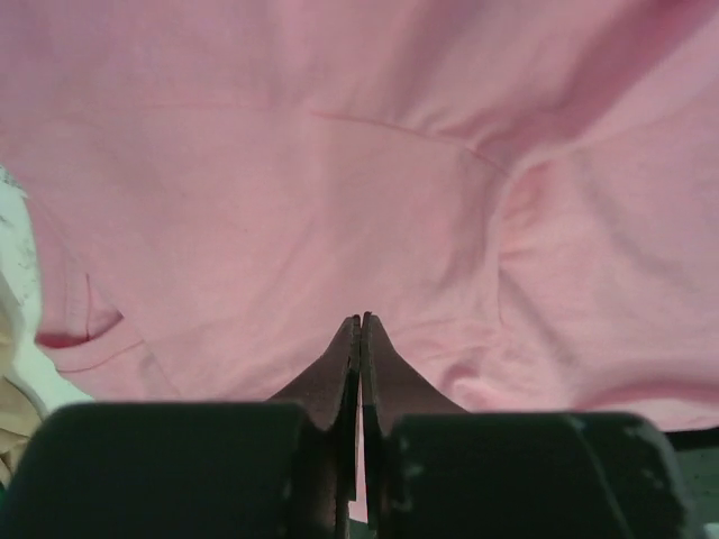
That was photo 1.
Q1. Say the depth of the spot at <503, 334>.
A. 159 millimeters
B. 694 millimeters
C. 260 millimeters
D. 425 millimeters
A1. C

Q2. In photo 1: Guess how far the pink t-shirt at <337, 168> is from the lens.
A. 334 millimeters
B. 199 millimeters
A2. B

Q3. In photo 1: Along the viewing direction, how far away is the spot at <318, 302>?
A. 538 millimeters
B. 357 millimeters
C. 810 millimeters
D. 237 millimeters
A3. D

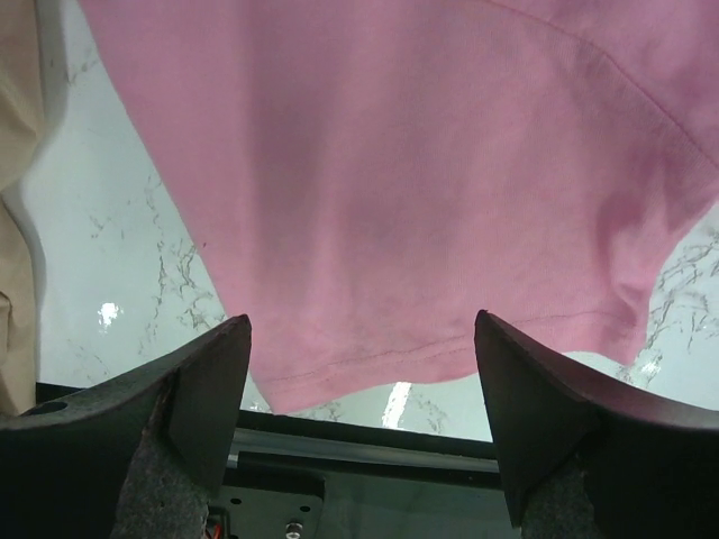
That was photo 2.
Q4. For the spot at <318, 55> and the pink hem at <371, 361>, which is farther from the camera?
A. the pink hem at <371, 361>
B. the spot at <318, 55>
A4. A

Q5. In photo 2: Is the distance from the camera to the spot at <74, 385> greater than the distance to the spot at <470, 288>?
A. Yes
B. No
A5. A

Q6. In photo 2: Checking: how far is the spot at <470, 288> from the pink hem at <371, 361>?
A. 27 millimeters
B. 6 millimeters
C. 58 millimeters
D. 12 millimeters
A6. C

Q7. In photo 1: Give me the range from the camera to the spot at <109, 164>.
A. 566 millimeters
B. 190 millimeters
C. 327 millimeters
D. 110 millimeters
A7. B

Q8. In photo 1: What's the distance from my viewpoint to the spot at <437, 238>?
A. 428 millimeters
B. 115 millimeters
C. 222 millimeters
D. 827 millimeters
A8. C

